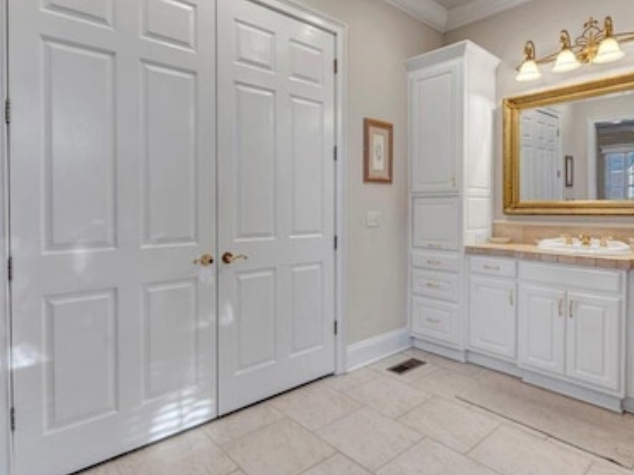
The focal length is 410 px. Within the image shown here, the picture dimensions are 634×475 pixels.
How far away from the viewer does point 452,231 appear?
311cm

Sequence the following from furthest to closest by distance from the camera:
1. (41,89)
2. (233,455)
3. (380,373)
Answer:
1. (380,373)
2. (233,455)
3. (41,89)

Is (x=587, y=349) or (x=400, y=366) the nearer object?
(x=587, y=349)

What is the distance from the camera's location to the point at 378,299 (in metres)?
3.20

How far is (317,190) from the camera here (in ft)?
8.91

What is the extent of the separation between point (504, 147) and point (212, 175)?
2.36 metres

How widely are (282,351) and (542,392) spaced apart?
1.69 meters

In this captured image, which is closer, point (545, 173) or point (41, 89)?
point (41, 89)

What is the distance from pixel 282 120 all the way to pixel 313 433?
5.84 ft

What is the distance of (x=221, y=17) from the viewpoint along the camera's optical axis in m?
2.19

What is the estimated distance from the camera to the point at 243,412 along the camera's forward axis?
7.97 ft

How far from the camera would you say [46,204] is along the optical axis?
174 centimetres

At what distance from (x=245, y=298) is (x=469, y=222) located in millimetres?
1771

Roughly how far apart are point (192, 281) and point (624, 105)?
301 cm

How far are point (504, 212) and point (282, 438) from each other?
238 cm

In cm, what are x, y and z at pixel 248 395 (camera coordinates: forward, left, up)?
(247, 39, -91)

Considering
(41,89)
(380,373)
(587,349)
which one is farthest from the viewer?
(380,373)

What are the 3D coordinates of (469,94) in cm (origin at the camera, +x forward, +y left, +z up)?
(299, -114, 108)

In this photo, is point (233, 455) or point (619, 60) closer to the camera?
point (233, 455)

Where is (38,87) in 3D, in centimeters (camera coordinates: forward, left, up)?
(169, 114, 62)

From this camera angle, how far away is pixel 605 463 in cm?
194

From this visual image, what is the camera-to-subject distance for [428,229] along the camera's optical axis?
3.27 meters

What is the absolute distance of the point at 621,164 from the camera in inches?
107
